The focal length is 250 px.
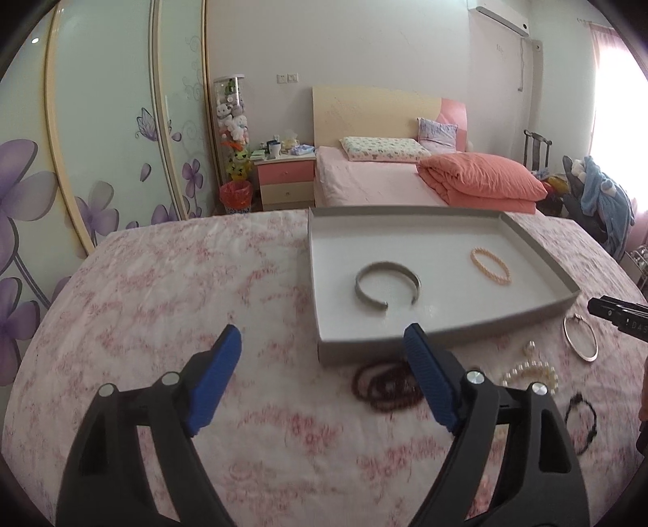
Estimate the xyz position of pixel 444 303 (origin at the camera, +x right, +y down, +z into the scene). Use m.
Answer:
(0.123, 0.039, 0.230)

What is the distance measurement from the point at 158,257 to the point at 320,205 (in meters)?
1.314

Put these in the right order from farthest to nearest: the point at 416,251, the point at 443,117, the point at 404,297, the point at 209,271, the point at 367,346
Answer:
the point at 443,117
the point at 416,251
the point at 209,271
the point at 404,297
the point at 367,346

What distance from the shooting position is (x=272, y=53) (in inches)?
57.98

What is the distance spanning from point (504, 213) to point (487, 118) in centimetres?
260.0

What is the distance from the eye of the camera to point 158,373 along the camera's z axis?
0.165 m

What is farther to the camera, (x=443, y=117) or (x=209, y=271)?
(x=443, y=117)

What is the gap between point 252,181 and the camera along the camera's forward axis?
6.356 ft

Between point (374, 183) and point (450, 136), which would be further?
point (450, 136)

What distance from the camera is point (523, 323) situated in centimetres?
18.2

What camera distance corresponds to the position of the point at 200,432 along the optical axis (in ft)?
0.431

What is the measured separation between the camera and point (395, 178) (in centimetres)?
139.2

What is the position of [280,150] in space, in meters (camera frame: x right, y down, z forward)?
(-0.342, -0.899, 1.805)

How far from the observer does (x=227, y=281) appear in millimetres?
260

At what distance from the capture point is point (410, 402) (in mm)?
154

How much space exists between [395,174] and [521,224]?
3.880ft

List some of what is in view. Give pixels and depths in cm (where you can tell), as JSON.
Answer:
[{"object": "dark beaded bracelet", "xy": [385, 387]}, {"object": "silver cuff", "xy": [386, 285], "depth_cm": 25.1}, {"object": "pink bead bracelet", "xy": [490, 267]}, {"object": "grey tray", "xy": [324, 283], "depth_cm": 25.6}]

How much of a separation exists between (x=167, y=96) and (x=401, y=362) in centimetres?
165.9
